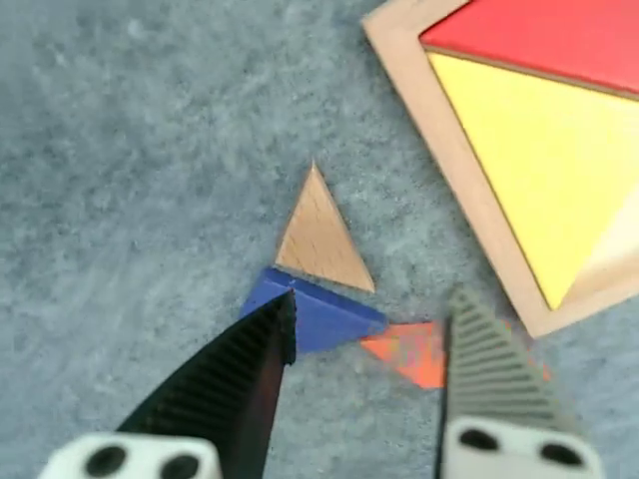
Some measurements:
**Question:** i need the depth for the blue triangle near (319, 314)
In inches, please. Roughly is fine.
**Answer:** Close to 6in.

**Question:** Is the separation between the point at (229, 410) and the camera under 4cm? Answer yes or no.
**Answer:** No

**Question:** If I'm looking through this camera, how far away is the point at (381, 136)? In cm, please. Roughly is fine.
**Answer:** It's roughly 13cm from the lens.

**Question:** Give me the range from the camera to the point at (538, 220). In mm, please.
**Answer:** 135mm.

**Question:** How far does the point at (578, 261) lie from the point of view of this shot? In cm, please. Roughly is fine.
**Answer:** Maybe 14cm.

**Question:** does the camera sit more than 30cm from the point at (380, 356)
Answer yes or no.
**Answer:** No

